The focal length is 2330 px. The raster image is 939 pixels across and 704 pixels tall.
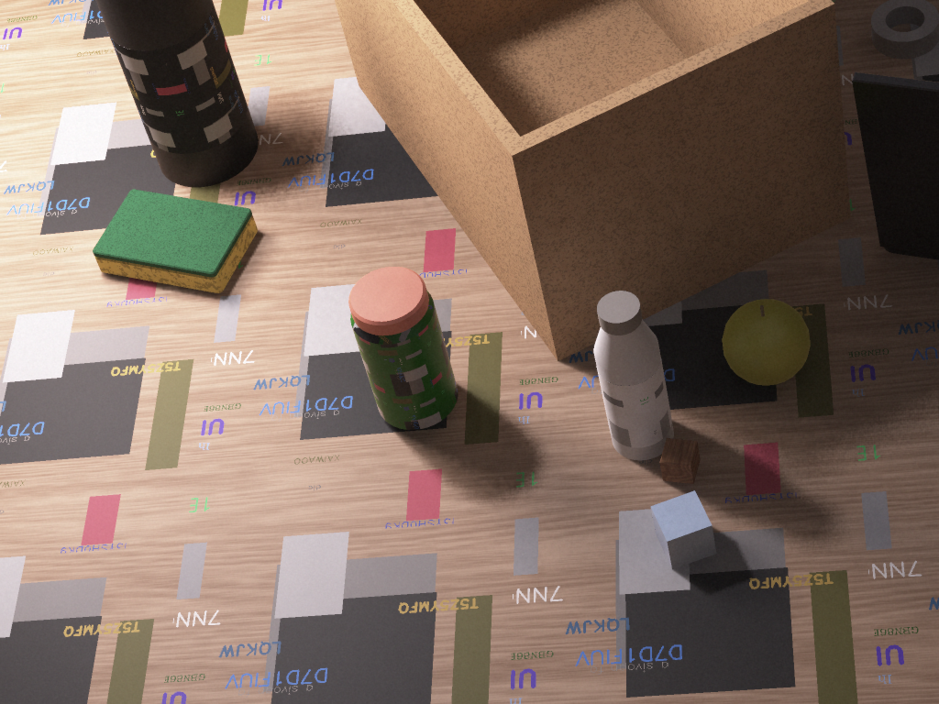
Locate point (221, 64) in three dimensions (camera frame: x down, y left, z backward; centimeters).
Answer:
(-23.5, 20.3, -190.4)

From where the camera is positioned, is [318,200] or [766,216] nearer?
[766,216]

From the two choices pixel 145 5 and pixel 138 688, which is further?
pixel 145 5

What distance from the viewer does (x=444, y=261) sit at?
186.5 centimetres

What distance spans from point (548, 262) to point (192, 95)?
1.232 ft

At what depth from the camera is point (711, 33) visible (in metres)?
1.885

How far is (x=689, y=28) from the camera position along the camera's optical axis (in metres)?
1.930

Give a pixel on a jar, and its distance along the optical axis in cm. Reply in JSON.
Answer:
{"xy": [403, 347], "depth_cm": 167.8}

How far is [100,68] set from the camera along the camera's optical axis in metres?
2.099

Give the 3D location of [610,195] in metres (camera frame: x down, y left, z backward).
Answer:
(-0.113, -0.102, -1.682)

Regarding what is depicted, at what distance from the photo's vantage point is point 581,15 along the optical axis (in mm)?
2027

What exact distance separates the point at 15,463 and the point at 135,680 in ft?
0.796

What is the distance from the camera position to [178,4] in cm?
183.4

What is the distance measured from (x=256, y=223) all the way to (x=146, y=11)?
0.206 m

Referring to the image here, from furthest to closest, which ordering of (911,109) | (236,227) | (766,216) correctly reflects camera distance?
(236,227) → (766,216) → (911,109)

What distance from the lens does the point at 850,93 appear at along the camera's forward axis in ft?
6.264

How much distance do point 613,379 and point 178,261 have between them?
16.80 inches

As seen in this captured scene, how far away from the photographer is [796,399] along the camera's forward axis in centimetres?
171.0

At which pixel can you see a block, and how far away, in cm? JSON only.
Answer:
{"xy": [683, 530], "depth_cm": 160.9}
